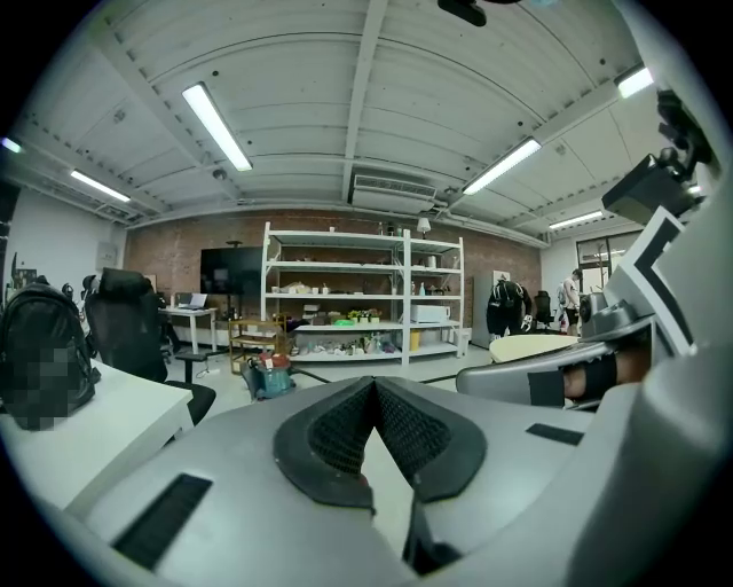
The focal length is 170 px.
In the comparison between the surface at <475, 328> and the surface at <378, 362>, the closer to the camera is the surface at <378, 362>.
In the comparison between the surface at <504, 206> and the surface at <213, 346>, the closer to the camera is the surface at <213, 346>.
Relative to the camera, the surface at <299, 304> sits at a depth of 2.71 m.
The scene depth at the surface at <336, 187> is 2.66 m.
